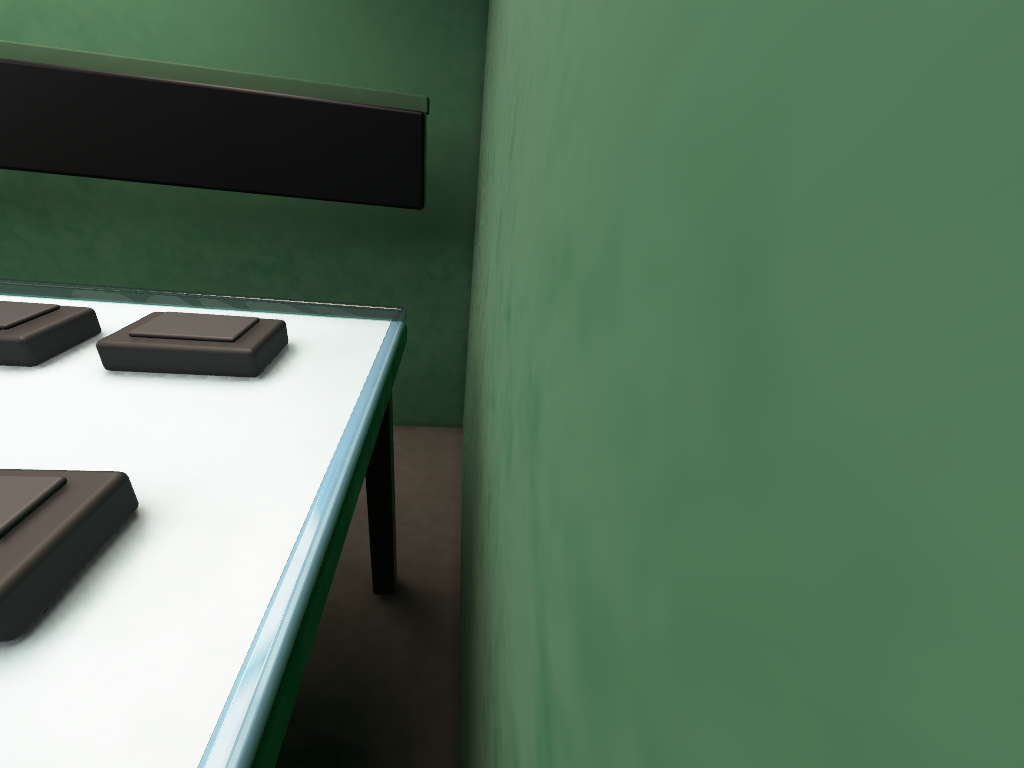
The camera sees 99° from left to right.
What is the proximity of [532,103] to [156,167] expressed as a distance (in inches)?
48.44

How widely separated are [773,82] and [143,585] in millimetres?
466

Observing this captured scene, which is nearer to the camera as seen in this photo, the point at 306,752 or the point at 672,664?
the point at 672,664

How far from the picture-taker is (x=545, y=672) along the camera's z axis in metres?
0.181

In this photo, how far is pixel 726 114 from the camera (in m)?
0.073

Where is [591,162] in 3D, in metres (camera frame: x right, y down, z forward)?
(0.027, -0.076, 0.151)

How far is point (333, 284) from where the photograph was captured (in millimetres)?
1624

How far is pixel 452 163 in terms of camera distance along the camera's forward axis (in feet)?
4.827

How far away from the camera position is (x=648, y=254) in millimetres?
101

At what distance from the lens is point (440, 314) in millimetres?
1715

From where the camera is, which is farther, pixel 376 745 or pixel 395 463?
pixel 395 463

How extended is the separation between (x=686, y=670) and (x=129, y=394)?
708 mm

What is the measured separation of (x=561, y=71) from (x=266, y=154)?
116.1 cm

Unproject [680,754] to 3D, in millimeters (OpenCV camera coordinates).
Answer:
(30, 66, 78)

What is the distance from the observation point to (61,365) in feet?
1.979

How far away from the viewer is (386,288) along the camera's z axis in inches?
64.90

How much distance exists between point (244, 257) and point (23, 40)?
740mm

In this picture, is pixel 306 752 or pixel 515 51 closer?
pixel 515 51

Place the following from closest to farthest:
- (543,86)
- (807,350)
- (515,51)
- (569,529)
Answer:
(807,350), (569,529), (543,86), (515,51)

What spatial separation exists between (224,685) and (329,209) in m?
1.520

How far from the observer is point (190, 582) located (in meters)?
0.343

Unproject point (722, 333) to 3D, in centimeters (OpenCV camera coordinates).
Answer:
(3.4, -0.8, 7.2)

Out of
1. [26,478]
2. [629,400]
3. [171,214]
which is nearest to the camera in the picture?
[629,400]
